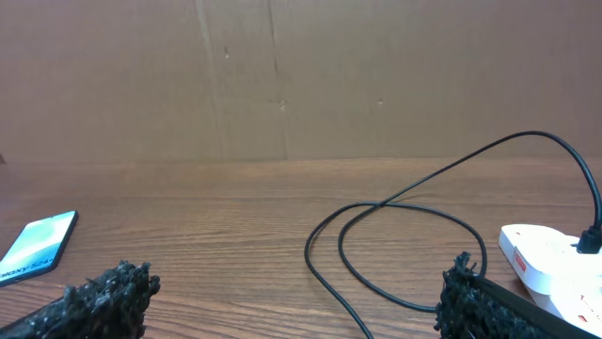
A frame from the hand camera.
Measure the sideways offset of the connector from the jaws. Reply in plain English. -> I'd say 246 mm to the right.
